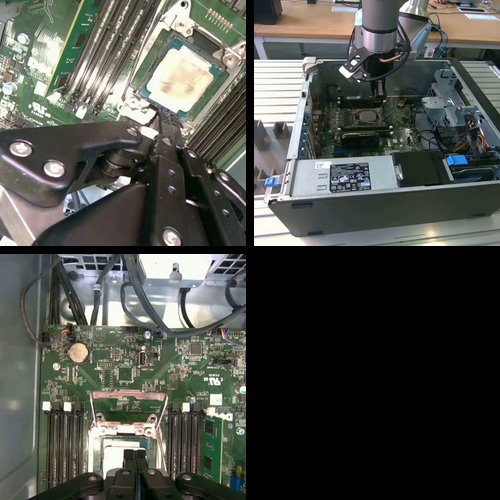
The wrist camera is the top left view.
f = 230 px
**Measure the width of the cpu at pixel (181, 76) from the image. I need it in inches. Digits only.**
1.7

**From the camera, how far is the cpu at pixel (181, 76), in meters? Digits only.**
0.183

